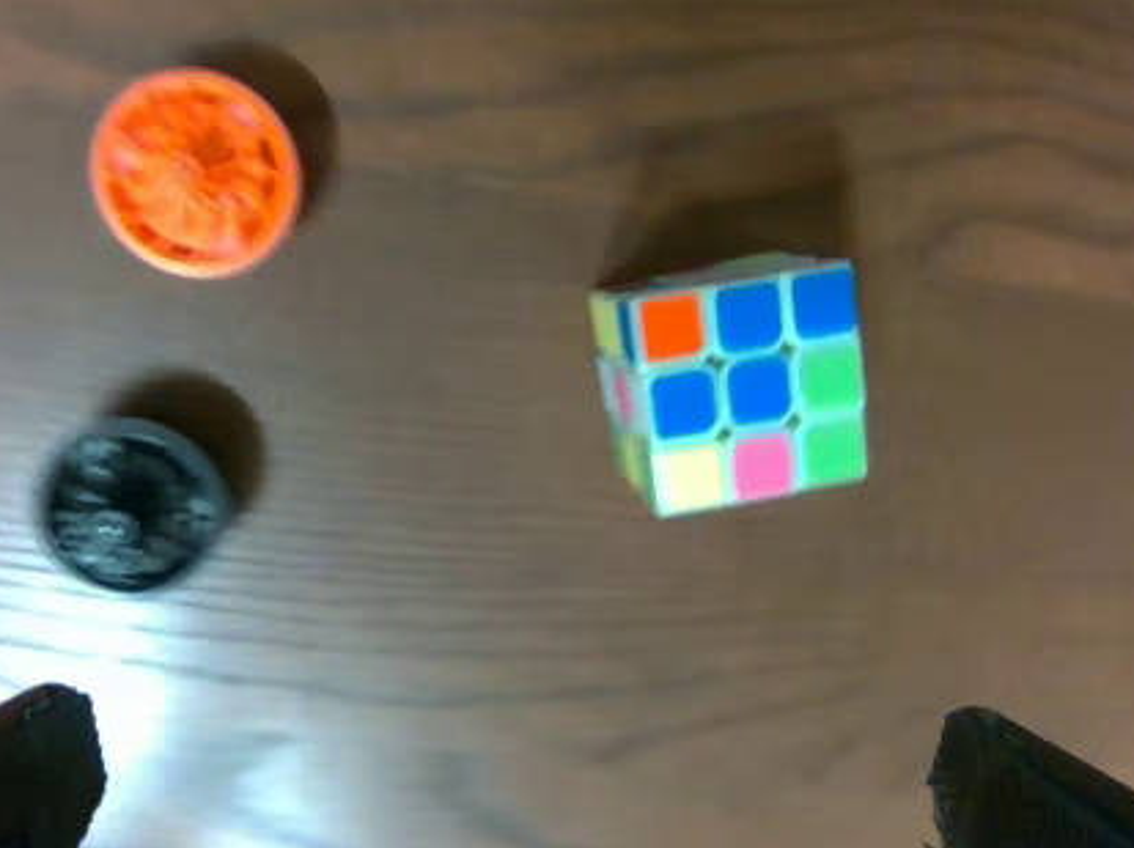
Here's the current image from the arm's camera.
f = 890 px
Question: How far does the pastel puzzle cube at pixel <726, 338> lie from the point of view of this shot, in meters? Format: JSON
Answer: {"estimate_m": 0.216}

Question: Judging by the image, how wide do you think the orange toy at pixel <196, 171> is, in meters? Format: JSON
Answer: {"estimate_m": 0.053}

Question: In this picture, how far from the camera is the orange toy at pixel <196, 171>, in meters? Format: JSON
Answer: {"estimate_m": 0.227}

